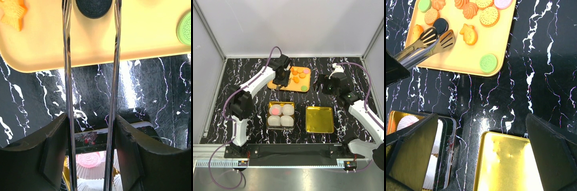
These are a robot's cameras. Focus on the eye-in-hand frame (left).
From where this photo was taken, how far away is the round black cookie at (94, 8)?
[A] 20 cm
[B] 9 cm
A
